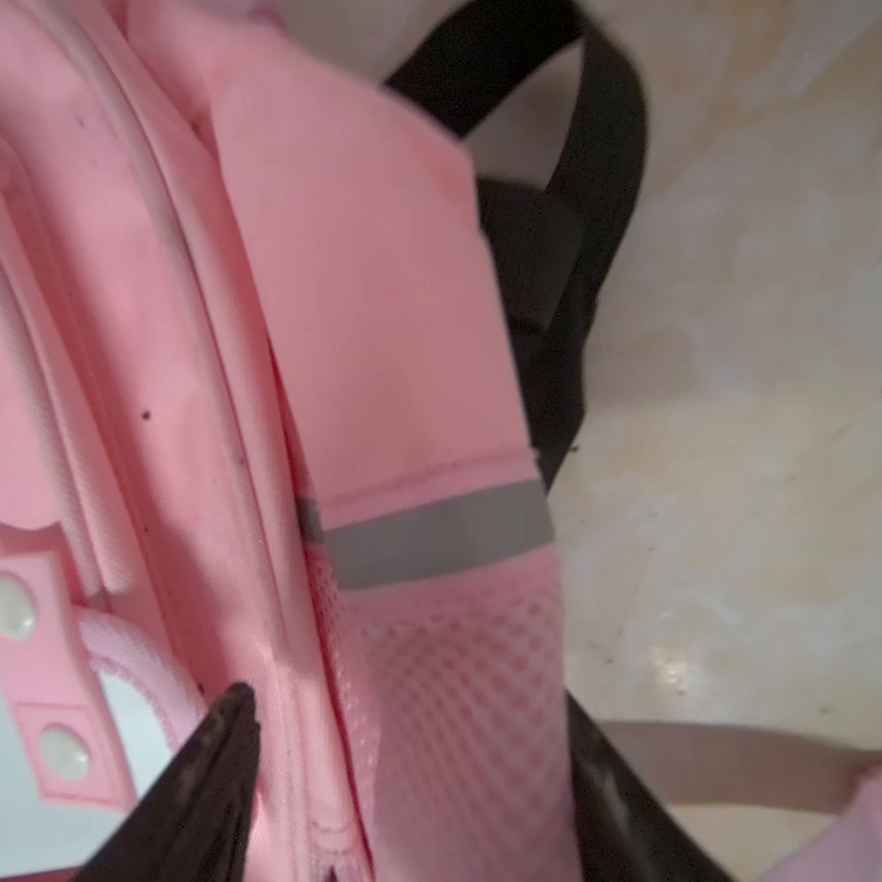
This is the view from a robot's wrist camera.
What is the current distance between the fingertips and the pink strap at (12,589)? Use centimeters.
8.3 cm

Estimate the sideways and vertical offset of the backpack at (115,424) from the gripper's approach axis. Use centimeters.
5.9 cm left and 4.3 cm up

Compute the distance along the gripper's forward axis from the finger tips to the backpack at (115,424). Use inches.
1.2 in

